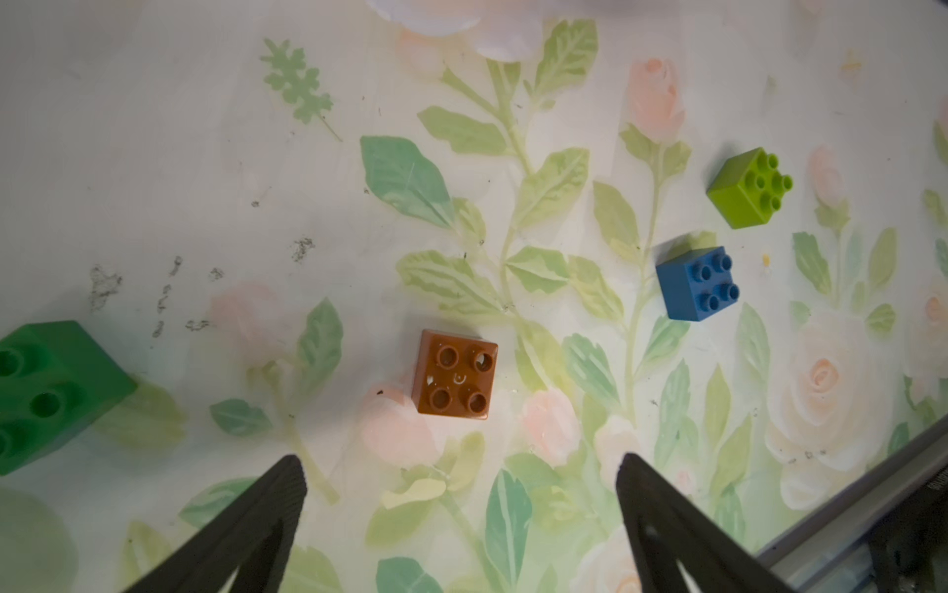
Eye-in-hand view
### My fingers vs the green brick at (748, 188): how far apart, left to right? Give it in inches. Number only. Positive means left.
-6.6

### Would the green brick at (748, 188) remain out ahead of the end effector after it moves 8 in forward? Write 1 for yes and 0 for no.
0

